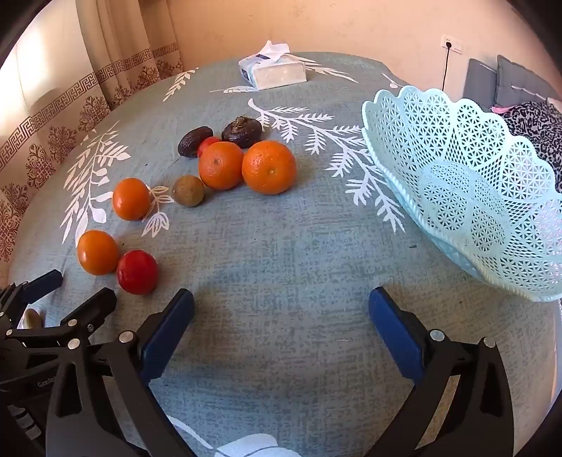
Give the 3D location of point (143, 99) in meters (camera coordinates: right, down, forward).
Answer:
(-0.357, -0.346, 0.409)

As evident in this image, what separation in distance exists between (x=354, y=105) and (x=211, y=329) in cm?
29.6

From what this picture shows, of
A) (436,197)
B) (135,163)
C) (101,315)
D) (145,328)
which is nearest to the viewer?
(145,328)

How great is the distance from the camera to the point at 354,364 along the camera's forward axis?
0.282 ft

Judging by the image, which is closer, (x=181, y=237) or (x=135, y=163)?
(x=181, y=237)

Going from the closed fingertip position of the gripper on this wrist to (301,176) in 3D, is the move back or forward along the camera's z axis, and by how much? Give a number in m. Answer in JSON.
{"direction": "forward", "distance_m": 0.039}

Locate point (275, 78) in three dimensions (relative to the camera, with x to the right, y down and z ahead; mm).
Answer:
(-5, -251, 292)

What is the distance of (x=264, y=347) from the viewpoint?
96mm

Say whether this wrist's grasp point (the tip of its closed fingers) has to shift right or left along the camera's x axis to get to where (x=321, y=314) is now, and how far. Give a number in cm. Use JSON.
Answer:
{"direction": "right", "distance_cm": 2.1}

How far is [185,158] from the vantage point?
0.21m

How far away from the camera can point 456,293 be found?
0.10m

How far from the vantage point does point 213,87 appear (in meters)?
0.35

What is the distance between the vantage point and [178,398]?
8.0 centimetres

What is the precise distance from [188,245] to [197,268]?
21 millimetres

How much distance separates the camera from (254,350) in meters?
0.10

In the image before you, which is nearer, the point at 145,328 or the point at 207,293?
the point at 145,328

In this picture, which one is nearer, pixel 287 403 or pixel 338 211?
pixel 287 403

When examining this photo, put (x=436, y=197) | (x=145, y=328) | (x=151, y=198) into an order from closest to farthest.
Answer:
(x=145, y=328) → (x=436, y=197) → (x=151, y=198)

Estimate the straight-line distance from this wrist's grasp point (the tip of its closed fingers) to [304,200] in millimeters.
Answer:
65

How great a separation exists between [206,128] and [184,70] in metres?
1.10

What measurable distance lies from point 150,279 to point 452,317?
0.607 ft

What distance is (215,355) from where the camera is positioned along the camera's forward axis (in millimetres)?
95

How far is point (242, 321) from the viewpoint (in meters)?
0.11

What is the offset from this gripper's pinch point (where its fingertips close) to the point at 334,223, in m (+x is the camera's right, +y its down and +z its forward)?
(0.036, -0.042, 0.010)

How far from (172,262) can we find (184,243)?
0.67 inches

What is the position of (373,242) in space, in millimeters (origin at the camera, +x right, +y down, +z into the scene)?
(60, 7, 127)

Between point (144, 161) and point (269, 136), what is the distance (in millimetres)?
160
